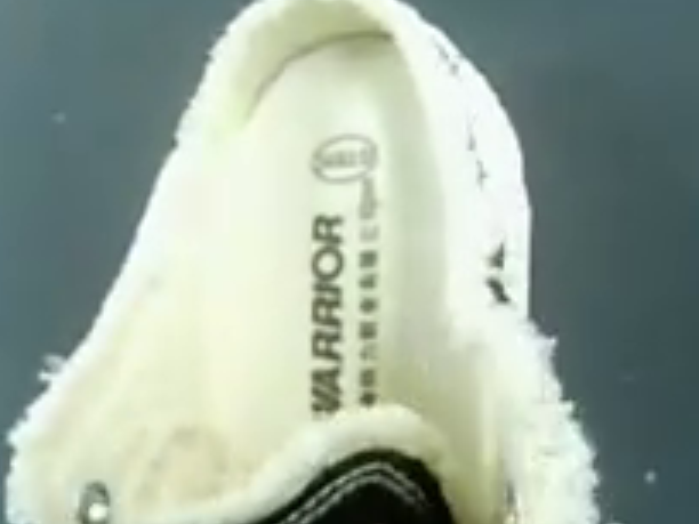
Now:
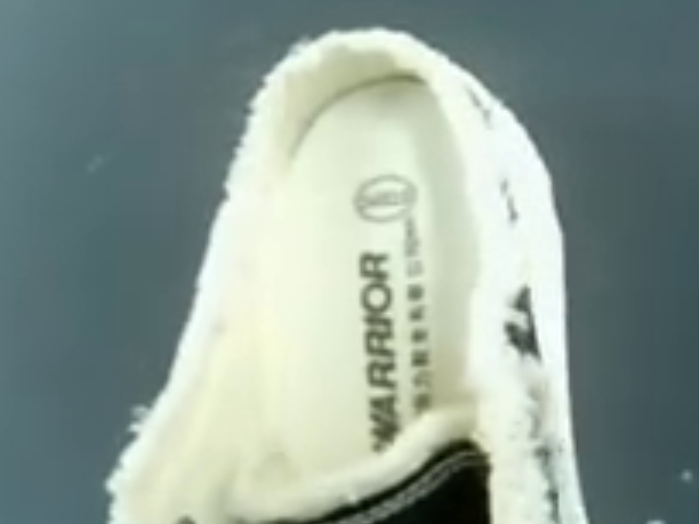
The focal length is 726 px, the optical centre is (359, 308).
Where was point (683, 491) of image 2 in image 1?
[646, 493]
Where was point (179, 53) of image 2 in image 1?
[154, 12]
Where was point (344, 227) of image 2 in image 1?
[298, 187]
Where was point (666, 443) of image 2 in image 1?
[630, 442]
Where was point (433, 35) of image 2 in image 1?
out of view
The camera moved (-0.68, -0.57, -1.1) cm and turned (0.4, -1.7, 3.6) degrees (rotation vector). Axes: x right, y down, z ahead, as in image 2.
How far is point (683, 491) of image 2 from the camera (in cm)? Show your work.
Same point in image 1: (646, 493)
Lens distortion: too large to triangulate
Estimated depth ≈ 17.2 cm
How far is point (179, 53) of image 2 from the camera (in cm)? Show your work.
Same point in image 1: (154, 12)
Lens distortion: too large to triangulate
Estimated depth ≈ 25.8 cm
